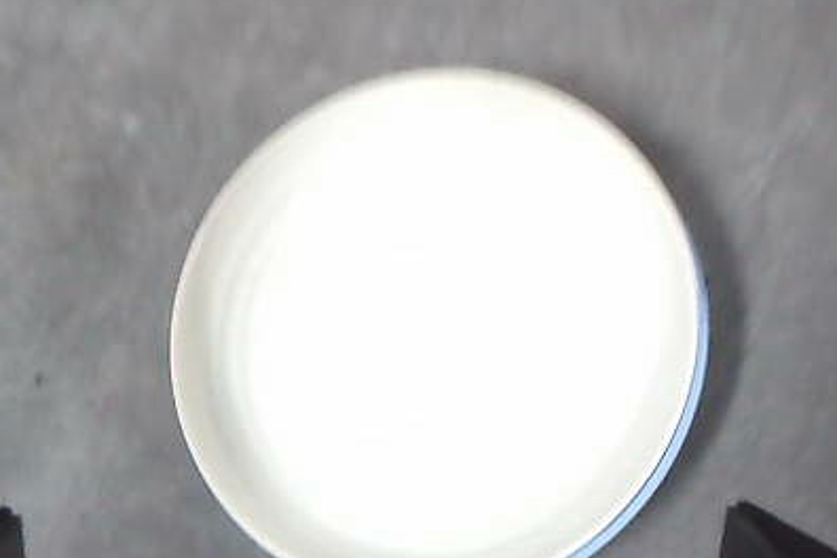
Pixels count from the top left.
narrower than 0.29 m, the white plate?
yep
